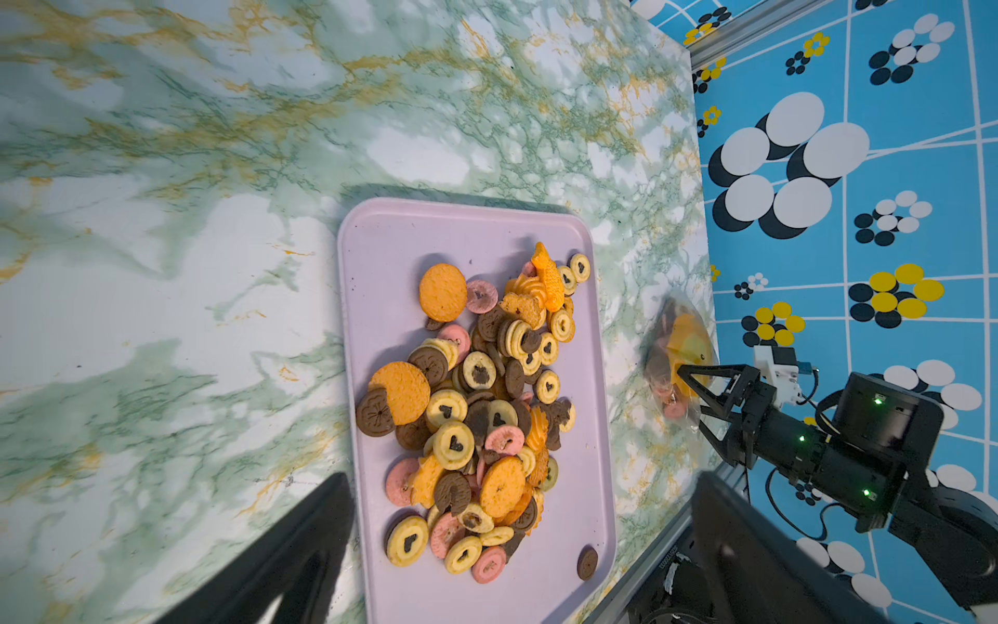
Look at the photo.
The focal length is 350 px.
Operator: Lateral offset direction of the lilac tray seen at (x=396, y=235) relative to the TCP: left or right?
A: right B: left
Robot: B
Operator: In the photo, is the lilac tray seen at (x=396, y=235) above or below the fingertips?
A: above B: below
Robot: A
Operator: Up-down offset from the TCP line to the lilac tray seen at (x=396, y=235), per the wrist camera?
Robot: up 4 mm
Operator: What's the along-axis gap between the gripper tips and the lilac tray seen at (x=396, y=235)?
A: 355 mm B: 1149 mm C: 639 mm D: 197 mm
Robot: D
